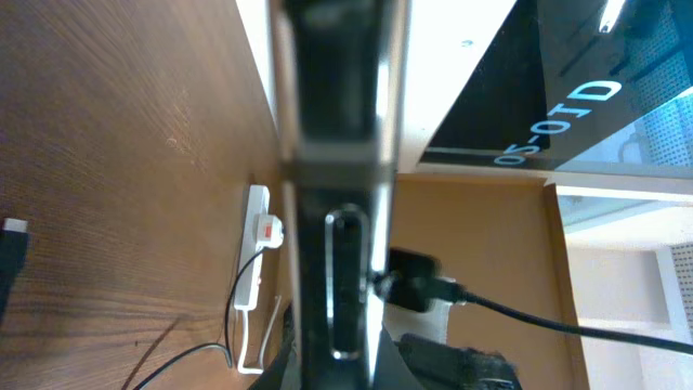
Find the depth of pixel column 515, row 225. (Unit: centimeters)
Relative to the camera, pixel column 515, row 225 sits at a depth of 101.4 centimetres.
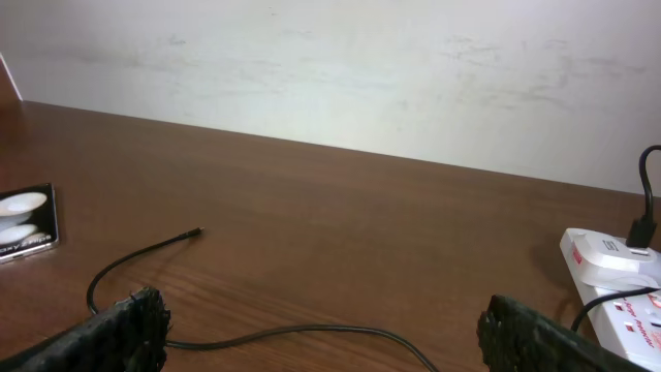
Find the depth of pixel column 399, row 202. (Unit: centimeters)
Relative to the camera, pixel column 399, row 202 sits at a depth of 48.4 centimetres.
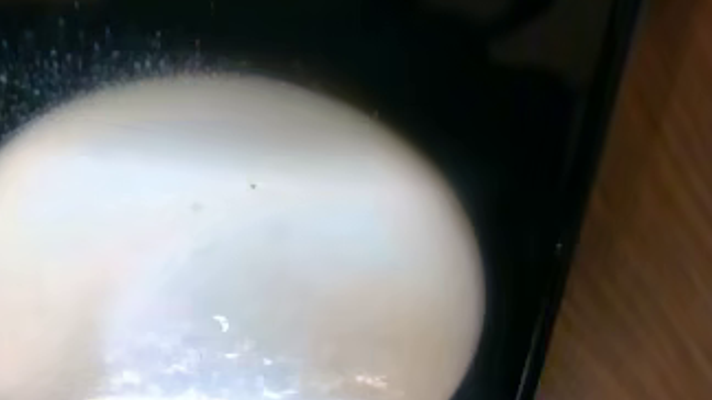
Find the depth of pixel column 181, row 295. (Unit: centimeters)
Relative to the camera, pixel column 181, row 295 sits at a depth of 7.0 centimetres.
